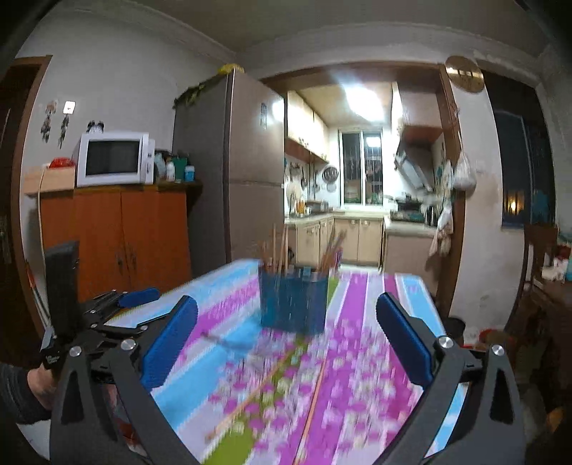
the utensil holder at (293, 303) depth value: 16 inches
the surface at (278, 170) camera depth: 57 inches
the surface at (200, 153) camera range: 46 inches
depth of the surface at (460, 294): 46 inches
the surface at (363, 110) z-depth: 103 inches
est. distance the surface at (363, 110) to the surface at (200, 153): 100 inches
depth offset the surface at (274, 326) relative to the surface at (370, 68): -30 inches
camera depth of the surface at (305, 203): 128 inches
